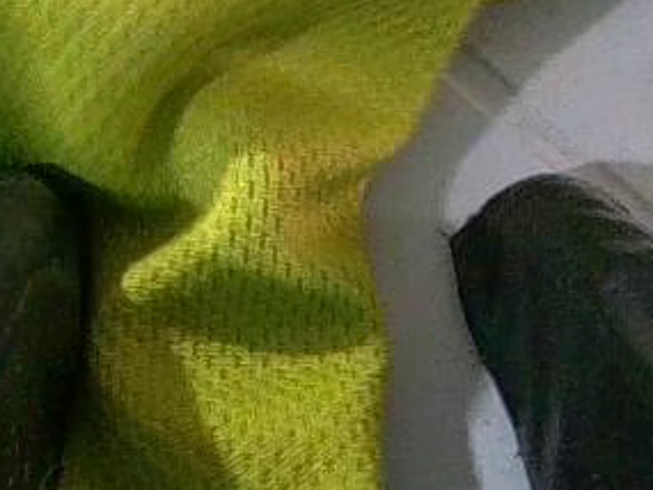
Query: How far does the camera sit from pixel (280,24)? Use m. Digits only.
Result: 0.082
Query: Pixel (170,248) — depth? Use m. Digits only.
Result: 0.083
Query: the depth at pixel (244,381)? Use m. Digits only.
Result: 0.083
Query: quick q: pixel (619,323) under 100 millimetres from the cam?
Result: yes
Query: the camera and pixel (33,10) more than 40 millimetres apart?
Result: yes
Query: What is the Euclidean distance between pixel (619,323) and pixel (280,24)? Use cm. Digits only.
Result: 3.8
